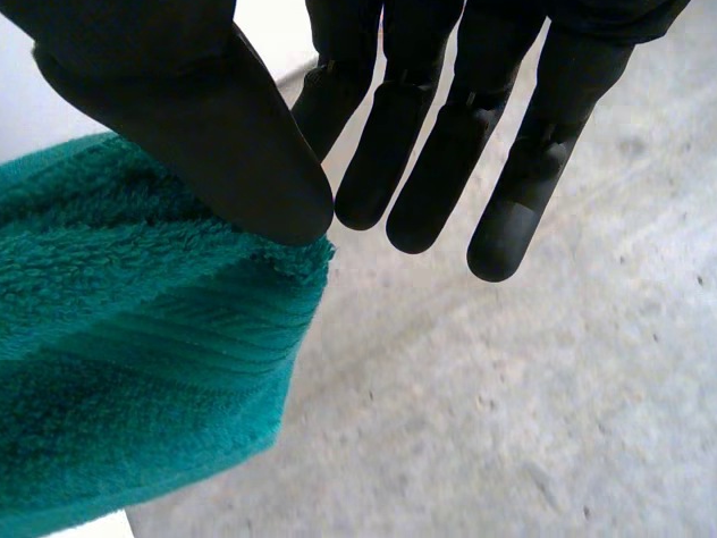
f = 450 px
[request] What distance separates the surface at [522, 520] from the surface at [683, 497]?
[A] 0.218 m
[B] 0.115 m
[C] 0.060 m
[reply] [A] 0.218 m
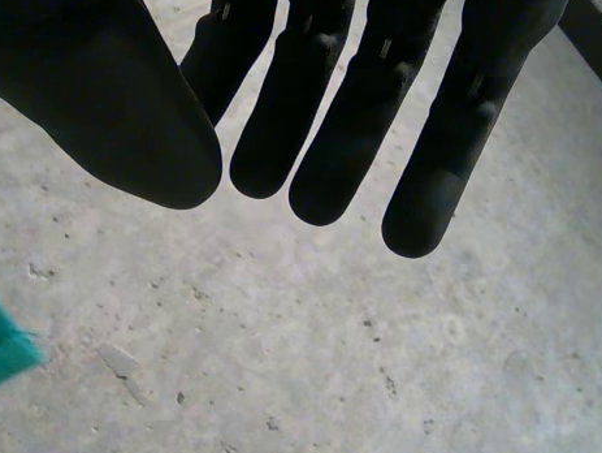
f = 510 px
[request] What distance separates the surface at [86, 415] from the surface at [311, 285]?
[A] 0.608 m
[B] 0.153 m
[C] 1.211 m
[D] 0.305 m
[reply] [D] 0.305 m
